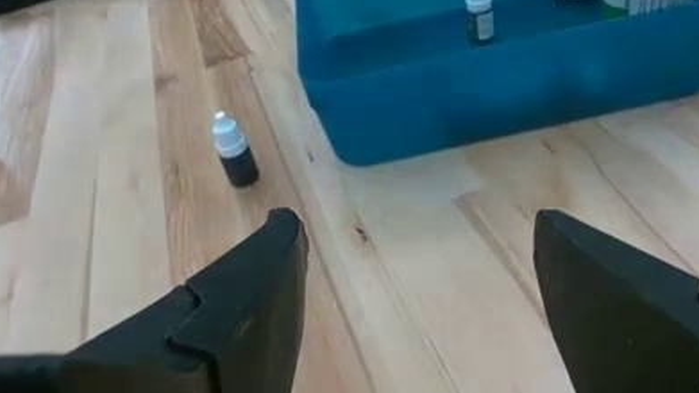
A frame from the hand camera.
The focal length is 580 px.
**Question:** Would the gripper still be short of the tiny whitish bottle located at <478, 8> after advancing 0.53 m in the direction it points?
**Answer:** nope

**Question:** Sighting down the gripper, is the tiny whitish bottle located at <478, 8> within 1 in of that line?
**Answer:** nope

